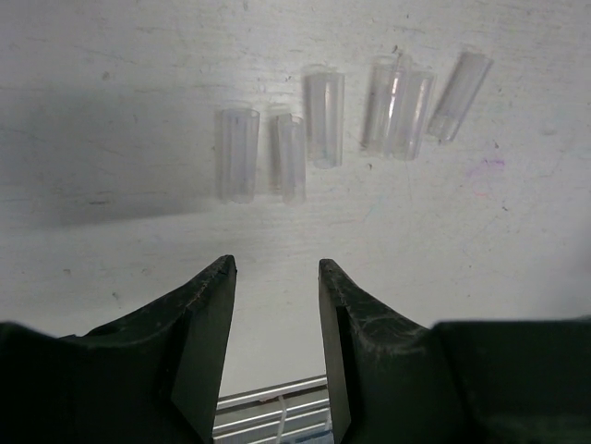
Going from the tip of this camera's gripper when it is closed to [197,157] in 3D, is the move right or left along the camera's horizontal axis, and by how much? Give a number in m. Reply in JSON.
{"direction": "left", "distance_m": 0.034}

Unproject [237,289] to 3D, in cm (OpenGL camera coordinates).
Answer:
(-2.9, -3.7, -20.8)

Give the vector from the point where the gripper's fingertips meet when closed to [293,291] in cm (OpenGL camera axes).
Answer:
(0.8, -2.4, -7.5)

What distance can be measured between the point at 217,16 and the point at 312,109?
0.173ft

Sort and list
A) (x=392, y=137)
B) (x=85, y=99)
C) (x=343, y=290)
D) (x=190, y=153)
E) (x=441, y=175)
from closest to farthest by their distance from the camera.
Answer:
(x=343, y=290)
(x=85, y=99)
(x=190, y=153)
(x=392, y=137)
(x=441, y=175)

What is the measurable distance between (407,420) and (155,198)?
0.464ft

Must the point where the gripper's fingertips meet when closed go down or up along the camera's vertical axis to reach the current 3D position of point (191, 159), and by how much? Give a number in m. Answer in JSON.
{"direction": "up", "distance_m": 0.045}

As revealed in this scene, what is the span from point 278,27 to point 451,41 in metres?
0.080

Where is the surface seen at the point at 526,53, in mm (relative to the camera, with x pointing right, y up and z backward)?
(116, 84, -175)

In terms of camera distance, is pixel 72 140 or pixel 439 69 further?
pixel 439 69

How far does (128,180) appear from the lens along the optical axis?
151 millimetres

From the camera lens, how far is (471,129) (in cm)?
19.2

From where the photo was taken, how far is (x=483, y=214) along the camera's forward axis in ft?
0.781

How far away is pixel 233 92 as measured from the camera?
14.3cm

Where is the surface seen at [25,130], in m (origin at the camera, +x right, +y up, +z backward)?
(-0.094, 0.034, -0.128)

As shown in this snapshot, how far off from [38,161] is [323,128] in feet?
0.380

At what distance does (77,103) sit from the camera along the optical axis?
5.05 inches

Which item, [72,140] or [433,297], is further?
[433,297]

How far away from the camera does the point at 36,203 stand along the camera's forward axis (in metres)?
0.145

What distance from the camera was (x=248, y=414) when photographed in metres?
0.310

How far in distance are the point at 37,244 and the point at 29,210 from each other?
0.017 metres

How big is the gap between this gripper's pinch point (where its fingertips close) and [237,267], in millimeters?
54

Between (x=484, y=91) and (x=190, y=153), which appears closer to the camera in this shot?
(x=190, y=153)

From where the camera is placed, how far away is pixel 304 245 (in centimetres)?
20.4

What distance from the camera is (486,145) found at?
202 mm

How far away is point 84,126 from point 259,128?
0.219 ft

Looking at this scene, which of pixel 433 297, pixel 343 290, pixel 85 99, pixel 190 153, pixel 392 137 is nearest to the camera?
pixel 343 290
